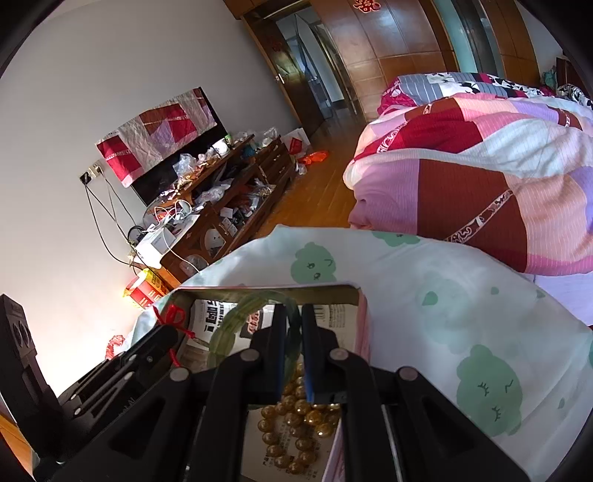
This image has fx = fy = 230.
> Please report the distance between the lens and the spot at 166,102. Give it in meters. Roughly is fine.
Approx. 1.14 m.
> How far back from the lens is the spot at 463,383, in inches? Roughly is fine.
Approx. 4 in.
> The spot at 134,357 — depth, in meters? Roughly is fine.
Approx. 0.12 m.
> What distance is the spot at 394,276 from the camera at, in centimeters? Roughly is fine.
Approx. 17 cm.
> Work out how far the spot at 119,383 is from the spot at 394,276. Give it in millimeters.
Approx. 214 mm.
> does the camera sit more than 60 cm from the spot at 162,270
Yep.
